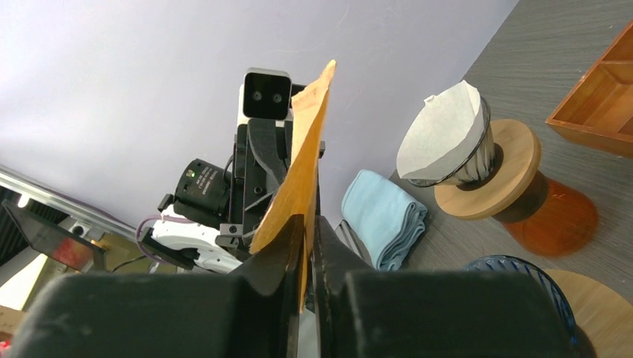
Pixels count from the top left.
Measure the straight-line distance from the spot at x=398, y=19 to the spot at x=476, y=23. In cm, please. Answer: 19.3 cm.
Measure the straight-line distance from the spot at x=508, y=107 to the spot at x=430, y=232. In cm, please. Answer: 25.6 cm.
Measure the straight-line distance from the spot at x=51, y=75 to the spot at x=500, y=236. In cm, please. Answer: 90.8 cm.
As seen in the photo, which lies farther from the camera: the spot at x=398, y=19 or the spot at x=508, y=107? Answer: The spot at x=398, y=19.
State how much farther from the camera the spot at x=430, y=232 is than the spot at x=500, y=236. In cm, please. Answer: 12.7 cm.
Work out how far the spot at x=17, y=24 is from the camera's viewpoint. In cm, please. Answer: 64.7 cm.
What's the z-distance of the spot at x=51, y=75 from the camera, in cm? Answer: 68.5 cm.
